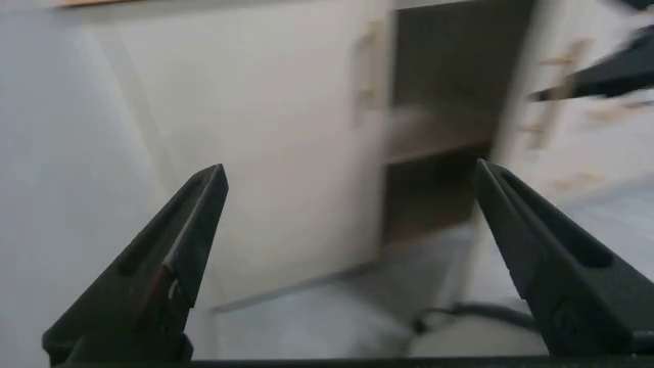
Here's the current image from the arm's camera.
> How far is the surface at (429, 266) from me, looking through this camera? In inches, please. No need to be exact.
38 in
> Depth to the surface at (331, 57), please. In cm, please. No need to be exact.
51 cm
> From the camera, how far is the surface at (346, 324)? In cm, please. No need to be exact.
85 cm
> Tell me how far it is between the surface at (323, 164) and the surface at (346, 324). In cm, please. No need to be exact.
45 cm
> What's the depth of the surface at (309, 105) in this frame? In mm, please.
548 mm
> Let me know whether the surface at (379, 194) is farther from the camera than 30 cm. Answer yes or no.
yes
